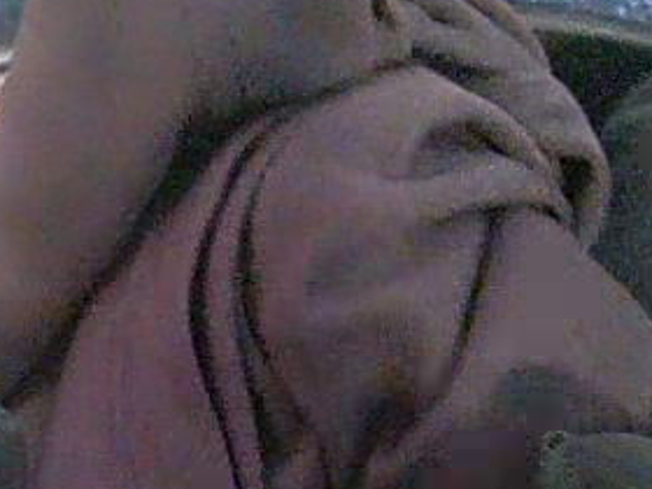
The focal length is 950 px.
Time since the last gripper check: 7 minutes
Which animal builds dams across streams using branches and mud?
Beavers build dams across streams using branches and mud.
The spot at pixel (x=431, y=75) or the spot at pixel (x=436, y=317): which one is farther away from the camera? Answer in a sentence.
The spot at pixel (x=431, y=75) is the more distant one.
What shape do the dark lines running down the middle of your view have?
They are long and curved.
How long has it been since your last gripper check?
It has been 7 minutes.
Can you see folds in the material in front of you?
Yes, there are several folds.
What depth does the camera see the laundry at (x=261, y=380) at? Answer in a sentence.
It's about 11.9cm away.
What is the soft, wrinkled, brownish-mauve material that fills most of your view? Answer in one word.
Fabric
